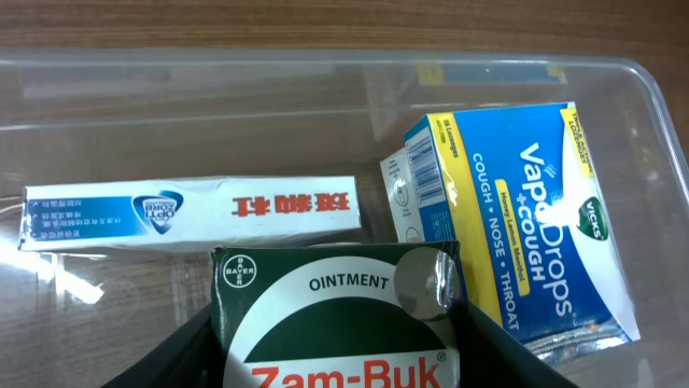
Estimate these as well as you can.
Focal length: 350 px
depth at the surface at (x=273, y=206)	0.135 m
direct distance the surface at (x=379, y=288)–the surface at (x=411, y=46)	0.206 m
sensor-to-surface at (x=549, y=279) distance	0.136 m
